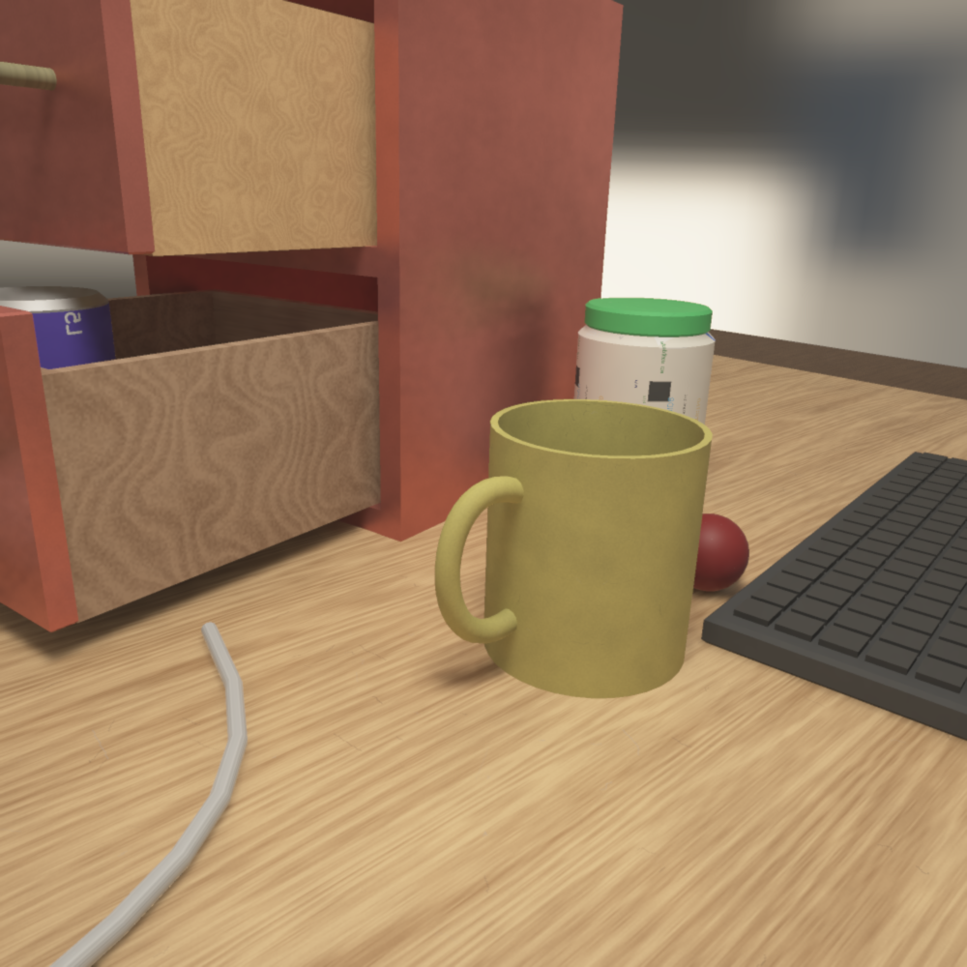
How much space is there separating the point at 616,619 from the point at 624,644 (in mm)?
12

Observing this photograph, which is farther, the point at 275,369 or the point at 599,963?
the point at 275,369

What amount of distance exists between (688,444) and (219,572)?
0.246 meters

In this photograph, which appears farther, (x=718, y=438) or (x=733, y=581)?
(x=718, y=438)

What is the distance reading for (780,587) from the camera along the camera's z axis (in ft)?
1.299

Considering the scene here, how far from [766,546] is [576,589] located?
0.691 ft

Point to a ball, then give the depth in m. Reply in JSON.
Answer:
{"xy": [719, 553], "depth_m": 0.404}

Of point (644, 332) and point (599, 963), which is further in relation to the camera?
point (644, 332)

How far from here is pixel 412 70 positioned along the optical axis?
40.1 centimetres

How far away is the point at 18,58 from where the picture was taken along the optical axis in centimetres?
33.8

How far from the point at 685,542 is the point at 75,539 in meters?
0.247

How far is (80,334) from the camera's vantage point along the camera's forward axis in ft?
1.237

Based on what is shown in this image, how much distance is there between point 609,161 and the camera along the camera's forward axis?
1.885 feet

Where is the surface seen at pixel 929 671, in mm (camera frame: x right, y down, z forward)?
(177, 74, 327)

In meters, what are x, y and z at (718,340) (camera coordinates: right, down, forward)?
(1.410, -0.854, 4.945)

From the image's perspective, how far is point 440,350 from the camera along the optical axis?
46.6 cm

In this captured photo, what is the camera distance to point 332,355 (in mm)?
433

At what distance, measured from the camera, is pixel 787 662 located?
0.351m
